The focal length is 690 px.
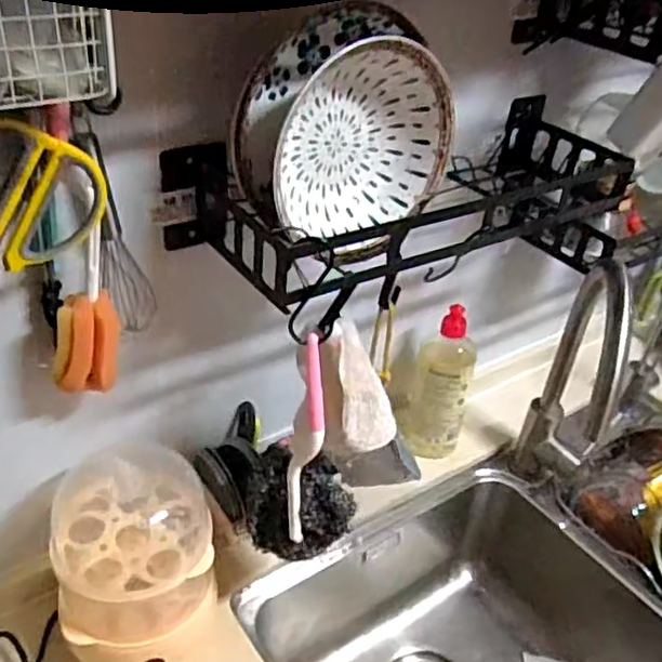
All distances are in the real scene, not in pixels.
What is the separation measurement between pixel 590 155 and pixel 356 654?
654 mm

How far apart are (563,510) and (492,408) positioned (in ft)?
0.755

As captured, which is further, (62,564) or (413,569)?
(413,569)

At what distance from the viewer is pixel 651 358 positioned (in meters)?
1.031

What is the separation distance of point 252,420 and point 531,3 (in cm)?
53.7

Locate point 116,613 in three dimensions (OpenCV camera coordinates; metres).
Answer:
(-0.192, 0.252, 0.614)

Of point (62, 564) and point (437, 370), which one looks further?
point (437, 370)

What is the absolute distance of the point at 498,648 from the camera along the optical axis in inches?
36.36

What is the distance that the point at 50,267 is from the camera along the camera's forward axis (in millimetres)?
531

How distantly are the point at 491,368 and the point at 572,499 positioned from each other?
231 mm

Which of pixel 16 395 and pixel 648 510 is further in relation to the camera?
pixel 648 510

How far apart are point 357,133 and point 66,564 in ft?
1.477

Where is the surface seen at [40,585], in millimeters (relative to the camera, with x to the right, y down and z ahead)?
(-295, 258, 698)

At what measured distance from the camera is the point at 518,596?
0.952 meters

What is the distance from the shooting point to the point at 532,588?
0.934m

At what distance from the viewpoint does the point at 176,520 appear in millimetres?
626

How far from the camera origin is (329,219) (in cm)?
58.6

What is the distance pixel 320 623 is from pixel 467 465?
285 millimetres

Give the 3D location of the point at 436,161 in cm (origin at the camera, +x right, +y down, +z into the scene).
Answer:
(9.1, -14.6, 59.2)

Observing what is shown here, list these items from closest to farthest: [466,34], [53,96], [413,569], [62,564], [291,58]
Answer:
[53,96] → [291,58] → [62,564] → [466,34] → [413,569]

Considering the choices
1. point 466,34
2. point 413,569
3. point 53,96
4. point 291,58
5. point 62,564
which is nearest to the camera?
point 53,96

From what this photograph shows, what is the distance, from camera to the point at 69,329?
0.540 m

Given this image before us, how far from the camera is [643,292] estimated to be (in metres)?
1.142
